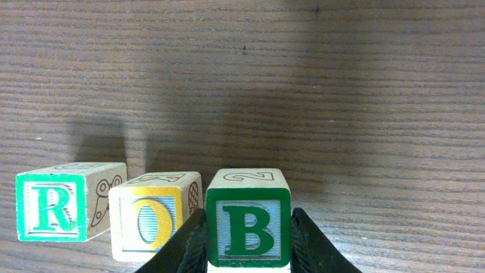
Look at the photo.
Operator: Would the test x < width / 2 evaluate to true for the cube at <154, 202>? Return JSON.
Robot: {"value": "yes"}
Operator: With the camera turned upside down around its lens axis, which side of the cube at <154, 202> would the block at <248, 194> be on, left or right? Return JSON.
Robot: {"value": "left"}
